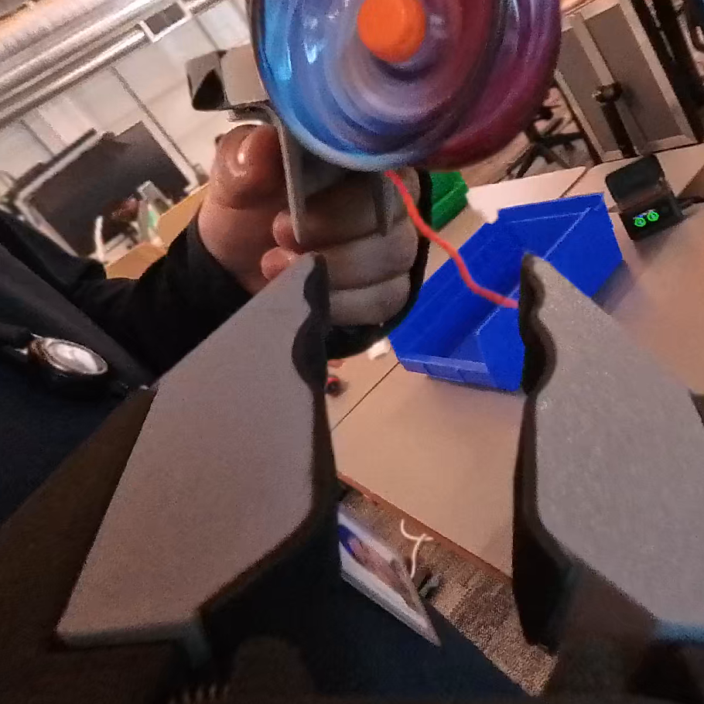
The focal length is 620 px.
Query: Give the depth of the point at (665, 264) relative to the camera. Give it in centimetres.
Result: 74.7
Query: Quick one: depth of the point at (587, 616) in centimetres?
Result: 6.7
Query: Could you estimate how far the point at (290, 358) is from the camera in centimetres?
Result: 10.2
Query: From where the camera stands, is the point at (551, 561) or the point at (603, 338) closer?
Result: point at (551, 561)
